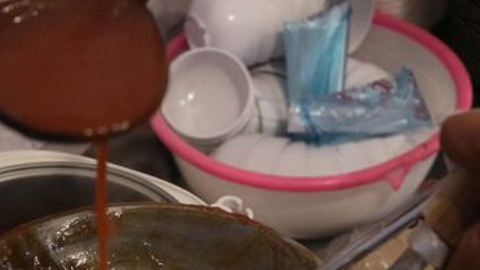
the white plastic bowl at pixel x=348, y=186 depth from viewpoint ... 35.9 inches
